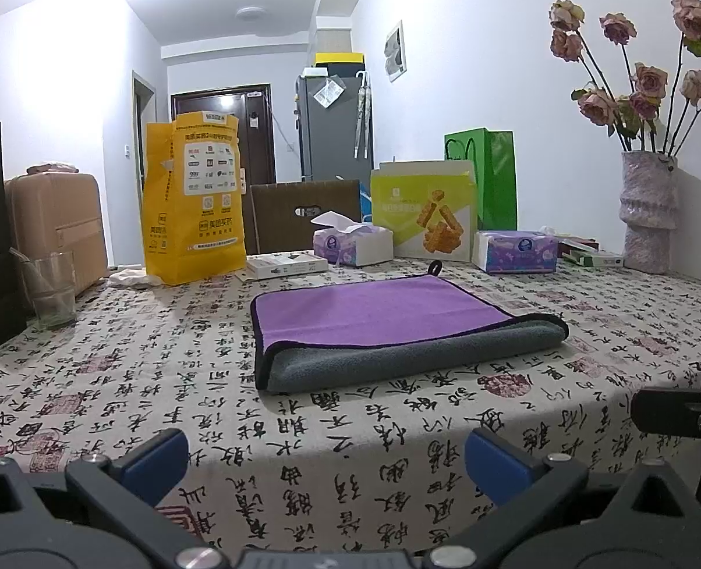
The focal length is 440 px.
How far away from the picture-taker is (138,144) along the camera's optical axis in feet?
11.395

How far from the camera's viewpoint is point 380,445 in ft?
0.857

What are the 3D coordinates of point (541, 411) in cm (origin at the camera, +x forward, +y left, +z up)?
(28.4, -14.0, -8.9)

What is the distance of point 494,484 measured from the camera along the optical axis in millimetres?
114

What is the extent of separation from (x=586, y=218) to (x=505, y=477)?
1.160 m

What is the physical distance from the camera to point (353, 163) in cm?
343.5

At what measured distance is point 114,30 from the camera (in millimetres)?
2650

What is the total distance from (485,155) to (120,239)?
2942 mm

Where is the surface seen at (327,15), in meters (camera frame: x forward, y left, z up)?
(3.614, 0.185, 2.604)

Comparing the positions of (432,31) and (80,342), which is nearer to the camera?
(80,342)

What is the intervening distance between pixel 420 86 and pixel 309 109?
4.319 ft

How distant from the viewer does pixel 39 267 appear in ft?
1.668

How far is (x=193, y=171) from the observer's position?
0.706 meters

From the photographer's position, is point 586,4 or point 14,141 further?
point 14,141

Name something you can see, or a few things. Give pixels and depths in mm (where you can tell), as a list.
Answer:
- patterned cloth (155, 379): 357 mm
- green bag (491, 177): 851 mm
- grey underside (404, 356): 353 mm
- glass (48, 290)
- snack box (424, 217): 840 mm
- yellow bag (193, 199): 715 mm

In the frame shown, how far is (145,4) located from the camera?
2.974 meters

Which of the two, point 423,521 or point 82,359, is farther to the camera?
point 82,359

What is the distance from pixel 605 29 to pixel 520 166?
0.849m
